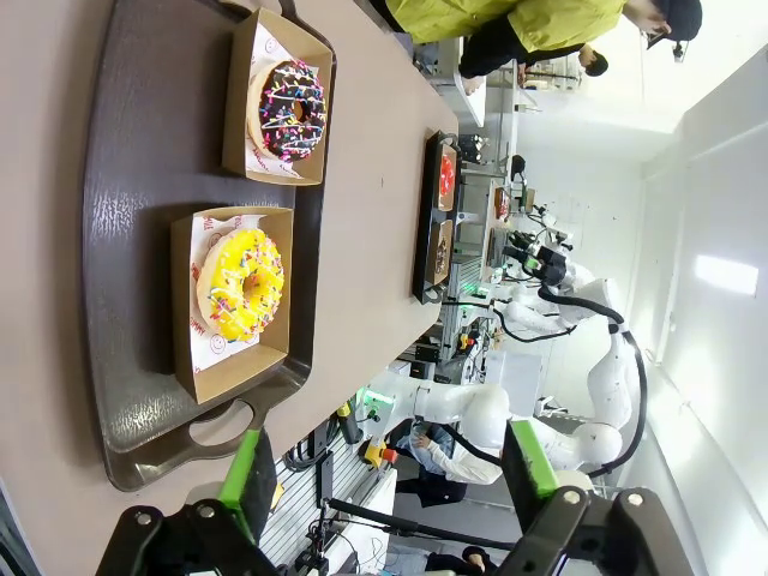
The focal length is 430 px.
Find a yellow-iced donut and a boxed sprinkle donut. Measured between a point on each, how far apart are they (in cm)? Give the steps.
Yellow-iced donut: pixel (241, 279), depth ≈ 33.1 cm
Boxed sprinkle donut: pixel (276, 120), depth ≈ 33.7 cm
Difference in the image plane ≈ 13.5 cm
Depth difference = 33.7 - 33.1 = 0.6 cm
Straight-line distance = √(difference in the image plane² + depth difference²) = √(13.5² + 0.6²) = 13.5 cm
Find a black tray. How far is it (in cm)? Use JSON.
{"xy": [153, 173], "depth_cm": 27.0}
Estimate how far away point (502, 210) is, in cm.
281.9
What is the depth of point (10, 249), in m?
0.178
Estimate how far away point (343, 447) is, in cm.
108.8
